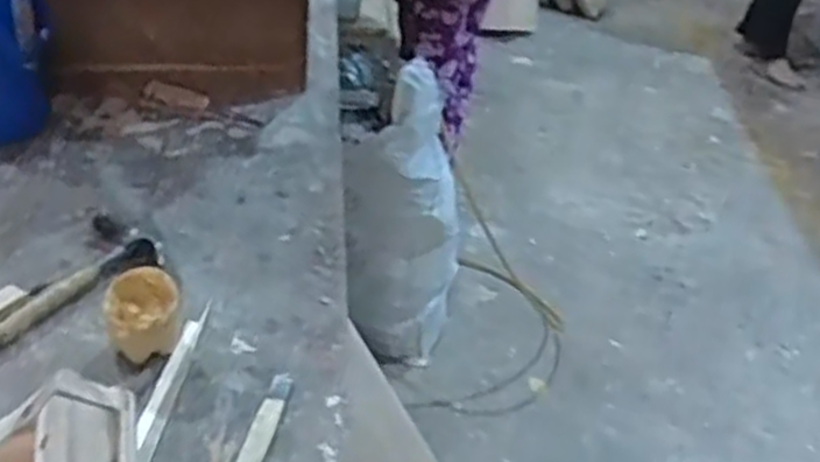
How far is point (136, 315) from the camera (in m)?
0.660
